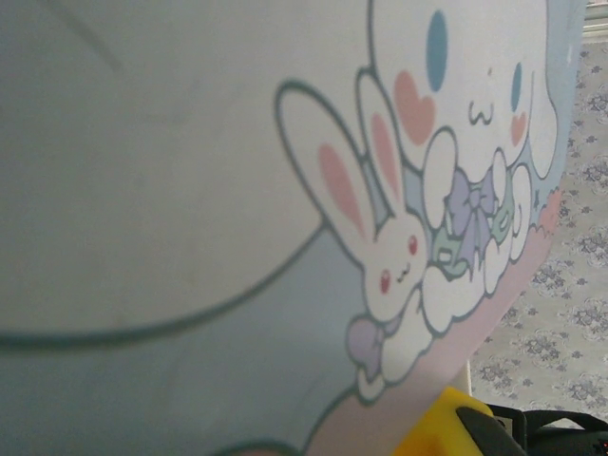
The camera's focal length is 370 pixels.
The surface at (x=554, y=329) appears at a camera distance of 59 centimeters.
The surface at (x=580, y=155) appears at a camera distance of 60 centimeters.
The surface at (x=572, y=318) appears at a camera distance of 59 centimeters.
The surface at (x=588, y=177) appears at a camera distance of 60 centimeters.
